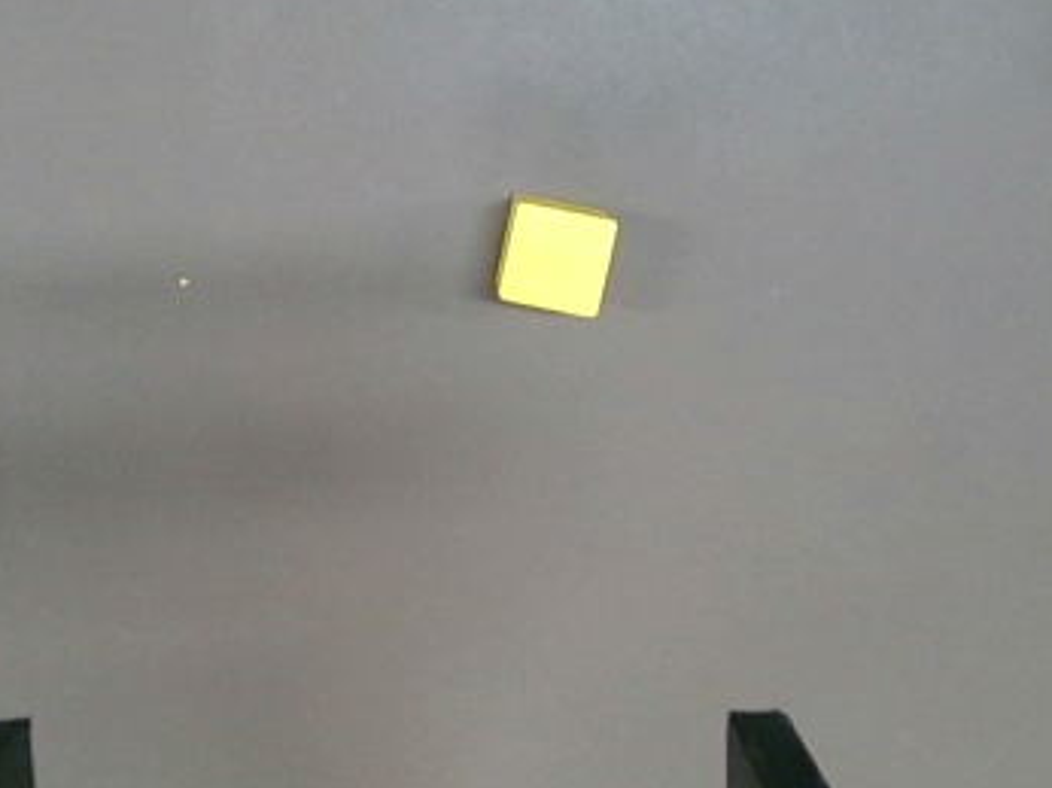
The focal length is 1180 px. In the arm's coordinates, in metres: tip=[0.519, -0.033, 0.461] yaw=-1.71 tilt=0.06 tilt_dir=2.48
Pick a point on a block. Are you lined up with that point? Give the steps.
Block: pixel (557, 257)
Going straight down, the gripper lands at: (458, 273)
Offset right in the image ≈ 0.049 m
Offset up in the image ≈ 0.015 m
Image right, in the arm's axes = (cos(yaw), sin(yaw)) = (cos(-1.71), sin(-1.71)) = (-0.139, -0.990)
Image up, in the arm's axes = (-sin(yaw), cos(yaw)) = (0.990, -0.139)
Move = offset right × image right + offset up × image up = 0.049 × (-0.139, -0.990) + 0.015 × (0.990, -0.139) = (0.008, -0.051) m
Goal = tip + move = (0.519, -0.033) + (0.008, -0.051) = (0.527, -0.084) m
Length of the move = √(0.008² + (-0.051)²) = 0.052 m
Lined up (within 0.02 m)? 0.052 ≥ 0.02, so no
